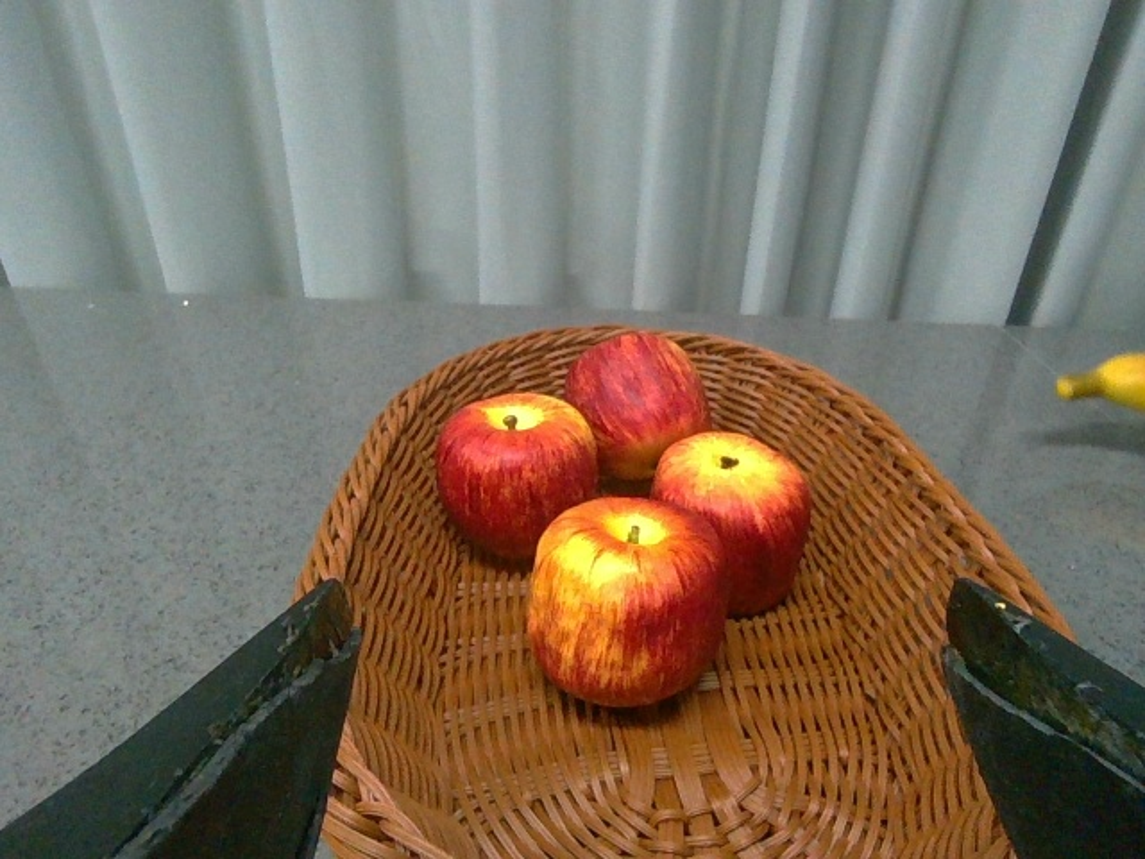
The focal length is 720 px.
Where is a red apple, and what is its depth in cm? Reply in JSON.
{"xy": [514, 451], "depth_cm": 29.2}
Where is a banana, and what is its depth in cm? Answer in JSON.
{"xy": [1115, 380], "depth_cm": 41.2}
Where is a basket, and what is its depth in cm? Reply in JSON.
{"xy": [816, 743], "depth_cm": 24.3}
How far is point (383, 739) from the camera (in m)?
0.202
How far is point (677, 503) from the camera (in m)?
0.280
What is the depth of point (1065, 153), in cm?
58.5
